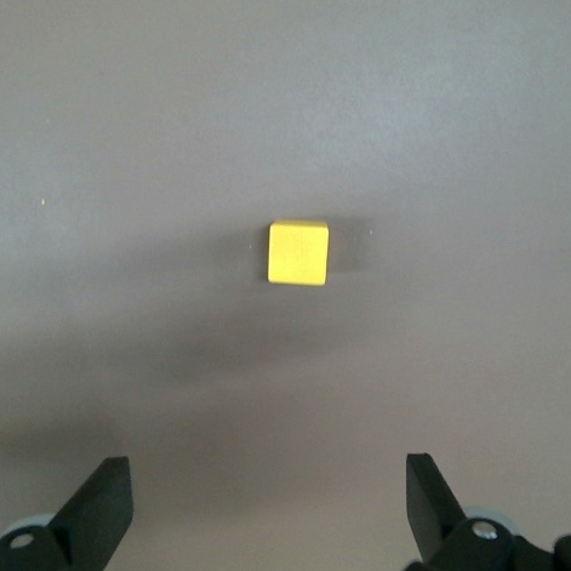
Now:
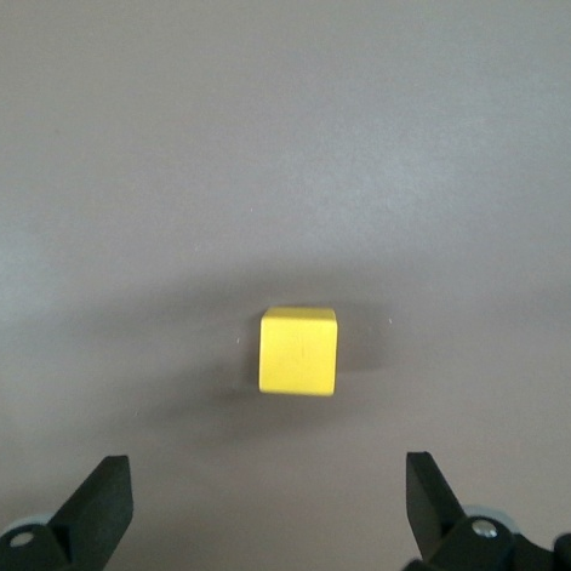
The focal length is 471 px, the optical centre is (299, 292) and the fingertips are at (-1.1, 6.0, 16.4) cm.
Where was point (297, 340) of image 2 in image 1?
[297, 242]
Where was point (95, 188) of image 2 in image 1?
[133, 120]
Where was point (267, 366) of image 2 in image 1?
[274, 262]
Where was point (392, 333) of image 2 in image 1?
[372, 241]
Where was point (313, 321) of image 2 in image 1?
[309, 228]
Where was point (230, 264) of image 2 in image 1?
[244, 185]
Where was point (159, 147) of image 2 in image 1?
[186, 86]
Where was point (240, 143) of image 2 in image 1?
[252, 84]
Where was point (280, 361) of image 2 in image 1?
[284, 258]
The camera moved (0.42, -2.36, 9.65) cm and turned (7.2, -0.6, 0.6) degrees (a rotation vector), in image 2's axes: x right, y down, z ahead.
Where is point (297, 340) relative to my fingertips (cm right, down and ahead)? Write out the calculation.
Same point in image 1: (297, 242)
Lens distortion: small
Without the rotation = (297, 242) rotated by (-7.2, 0.6, -0.6) degrees = (302, 301)
Parallax in y = 301 - 340 = -39 px
Pixels from centre = 301 - 292 = 9 px
Depth = (focal length * move down - pixels from centre * move ahead) / parallax = (471 * (-2.36) - 9 * 9.65) / (-39) = (-1111.56 - 86.85) / (-39) = -1198.41 / (-39) = 30.7 cm
Right of the camera = (x - centre x) * depth / focal length = (297 - 299) * 30.7 / 471 = -0.1 cm
Down from the camera = (y - centre y) * depth / focal length = (340 - 292) * 30.7 / 471 = 3.1 cm
From the fingertips = (right, down, depth) - fingertips = (-0.1, 3.1, 30.7) - (-1.1, 6.0, 16.4) = (1.0, -2.9, 14.3) cm
Would closing now pinch that exact spot? no
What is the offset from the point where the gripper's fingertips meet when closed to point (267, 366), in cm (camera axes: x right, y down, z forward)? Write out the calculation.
Same point in image 1: (274, 262)
Lens distortion: small
Without the rotation = (274, 262) rotated by (-7.2, 0.6, -0.6) degrees = (279, 322)
Parallax in y = 322 - 366 = -44 px
Pixels from centre = 322 - 292 = 30 px
Depth = (focal length * move down - pixels from centre * move ahead) / parallax = (471 * (-2.36) - 30 * 9.65) / (-44) = (-1111.56 - 289.5) / (-44) = -1401.06 / (-44) = 31.8 cm
Right of the camera = (x - centre x) * depth / focal length = (267 - 299) * 31.8 / 471 = -2.2 cm
Down from the camera = (y - centre y) * depth / focal length = (366 - 292) * 31.8 / 471 = 5.0 cm
From the fingertips = (right, down, depth) - fingertips = (-2.2, 5.0, 31.8) - (-1.1, 6.0, 16.4) = (-1.1, -1.0, 15.4) cm
Would closing now pinch that exact spot? no
